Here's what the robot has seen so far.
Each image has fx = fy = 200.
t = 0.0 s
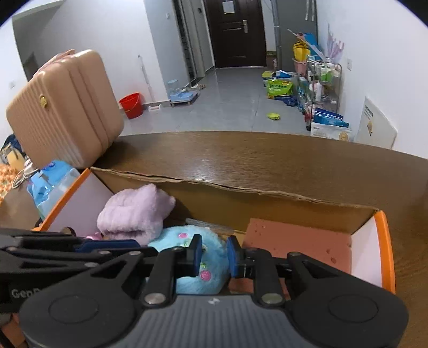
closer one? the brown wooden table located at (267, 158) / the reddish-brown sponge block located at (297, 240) reddish-brown sponge block
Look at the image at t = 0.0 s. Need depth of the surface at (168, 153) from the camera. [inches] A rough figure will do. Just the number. 13
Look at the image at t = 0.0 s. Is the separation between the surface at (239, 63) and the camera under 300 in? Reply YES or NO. YES
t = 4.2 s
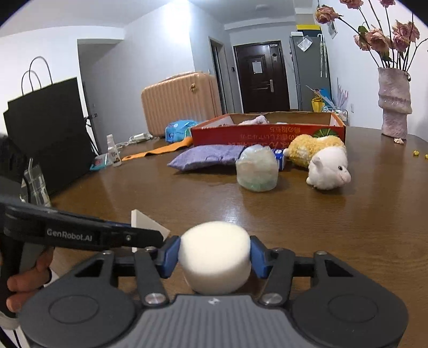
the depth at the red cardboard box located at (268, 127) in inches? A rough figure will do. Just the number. 14
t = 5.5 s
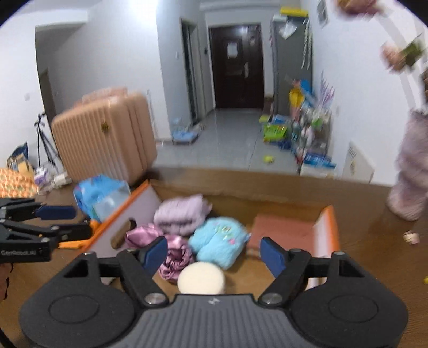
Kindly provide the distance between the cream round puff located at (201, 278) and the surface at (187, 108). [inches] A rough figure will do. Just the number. 133
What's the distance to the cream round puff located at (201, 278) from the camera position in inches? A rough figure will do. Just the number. 9
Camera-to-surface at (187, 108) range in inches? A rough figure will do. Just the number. 126
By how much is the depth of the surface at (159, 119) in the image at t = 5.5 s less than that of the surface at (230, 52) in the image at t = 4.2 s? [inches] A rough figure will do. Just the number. 47
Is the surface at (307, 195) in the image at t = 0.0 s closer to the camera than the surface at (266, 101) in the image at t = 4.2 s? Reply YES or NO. YES
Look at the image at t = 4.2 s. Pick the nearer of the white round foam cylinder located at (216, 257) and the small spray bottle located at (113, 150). white round foam cylinder
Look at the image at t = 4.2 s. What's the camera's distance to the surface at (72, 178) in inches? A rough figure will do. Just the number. 20
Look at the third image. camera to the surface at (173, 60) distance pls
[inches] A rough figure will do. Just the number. 97
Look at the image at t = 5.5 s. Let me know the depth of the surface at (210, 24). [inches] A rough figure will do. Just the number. 128
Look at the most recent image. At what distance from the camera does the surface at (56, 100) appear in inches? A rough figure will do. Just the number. 109
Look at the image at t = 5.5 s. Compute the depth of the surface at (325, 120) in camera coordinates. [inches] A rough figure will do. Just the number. 60
